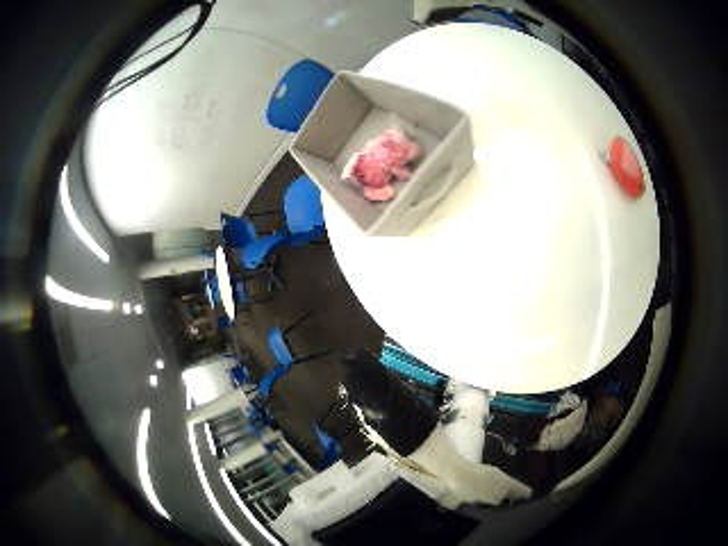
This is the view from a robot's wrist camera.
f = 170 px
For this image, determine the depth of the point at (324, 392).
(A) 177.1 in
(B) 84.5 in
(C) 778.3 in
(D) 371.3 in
B

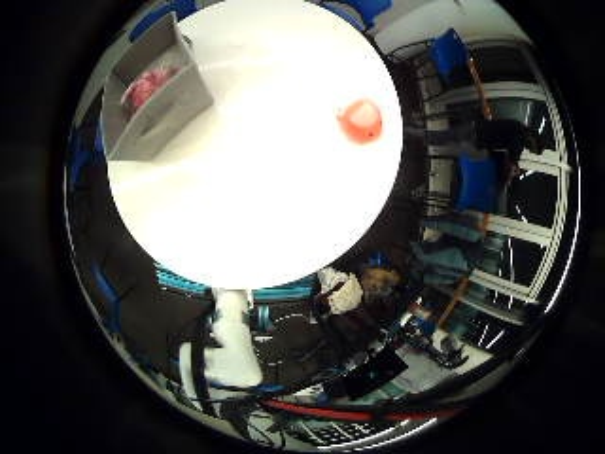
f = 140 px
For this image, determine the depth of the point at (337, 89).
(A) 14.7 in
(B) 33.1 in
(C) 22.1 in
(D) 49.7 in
A

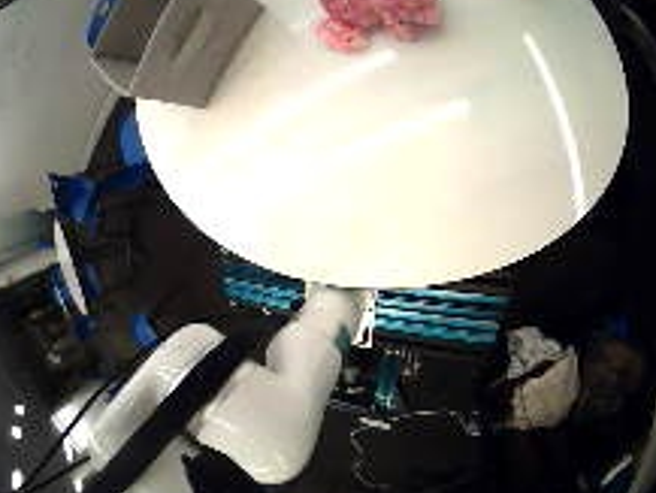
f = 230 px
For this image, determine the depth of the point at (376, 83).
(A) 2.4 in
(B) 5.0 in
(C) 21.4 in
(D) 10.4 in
D

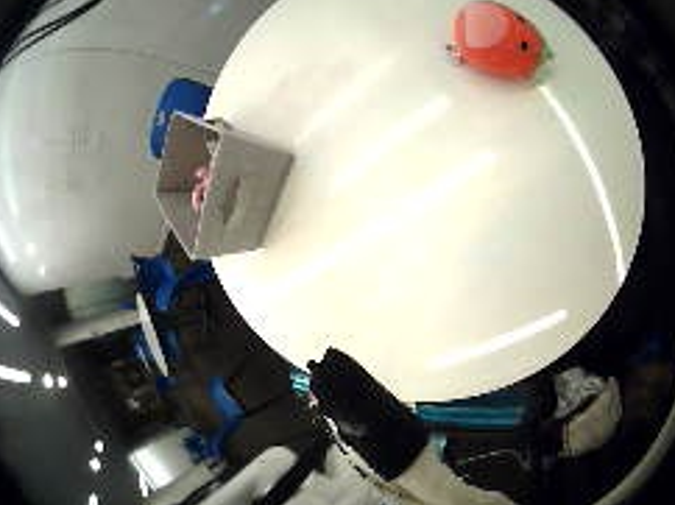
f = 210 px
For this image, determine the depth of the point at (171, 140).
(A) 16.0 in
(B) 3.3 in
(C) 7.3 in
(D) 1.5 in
A

